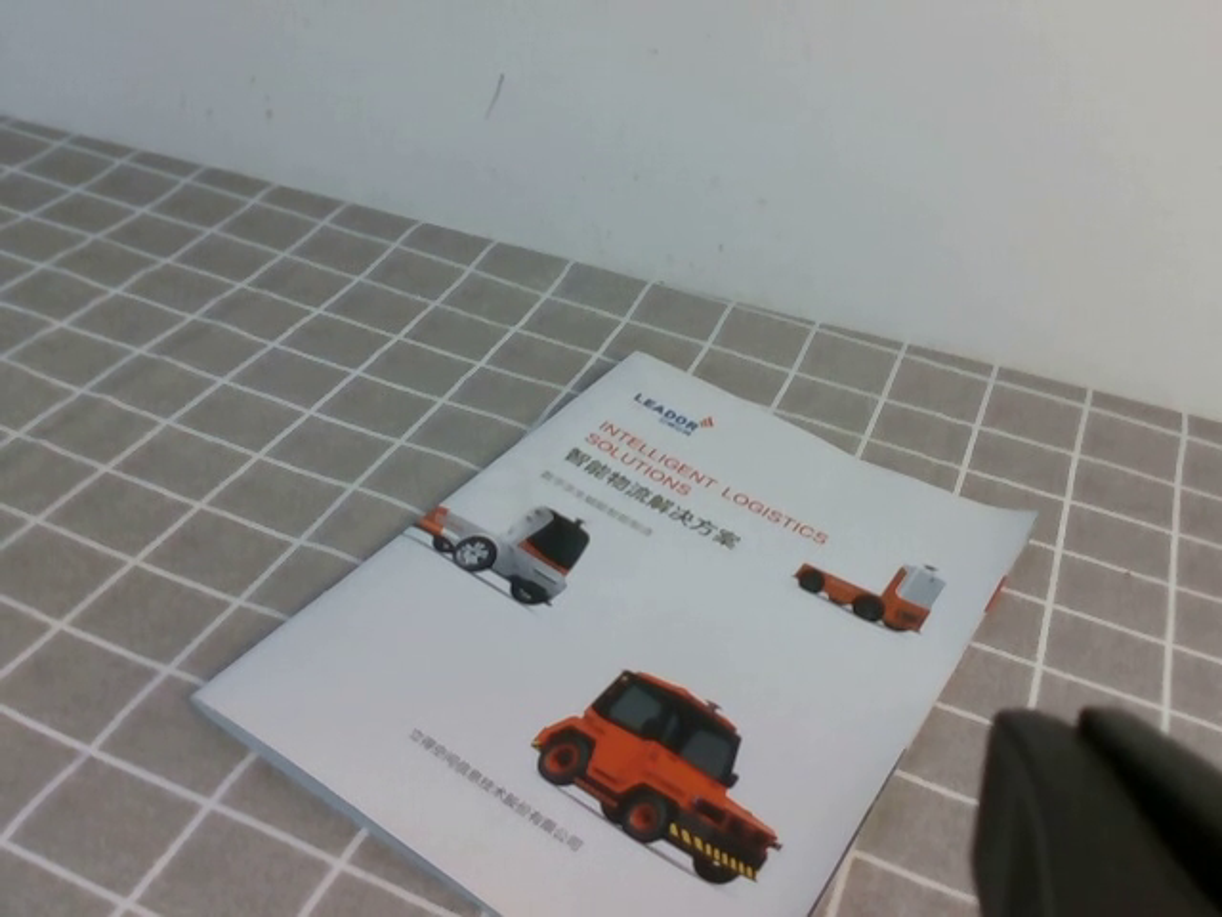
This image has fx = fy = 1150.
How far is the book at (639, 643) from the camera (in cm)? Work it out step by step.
Physical size ≈ 21.9 cm
Edge pixels: (421, 515), (882, 786)
Apparent size = √((882 - 421)² + (786 - 515)²) = 535 px
Depth = focal length × physical size / apparent size = 1150 × 21.9 / 535 = 47.1 cm
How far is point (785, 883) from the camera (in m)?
0.38
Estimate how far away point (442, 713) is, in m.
0.42
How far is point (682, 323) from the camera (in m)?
0.66
